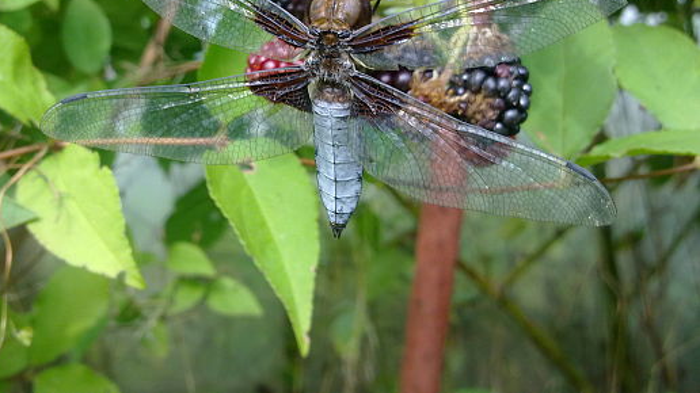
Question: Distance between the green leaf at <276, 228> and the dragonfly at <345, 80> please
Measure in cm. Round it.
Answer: 2 cm

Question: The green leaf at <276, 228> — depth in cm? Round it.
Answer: 16 cm

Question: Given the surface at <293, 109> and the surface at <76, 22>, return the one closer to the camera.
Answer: The surface at <293, 109>

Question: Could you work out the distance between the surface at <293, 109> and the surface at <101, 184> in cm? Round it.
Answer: 3 cm

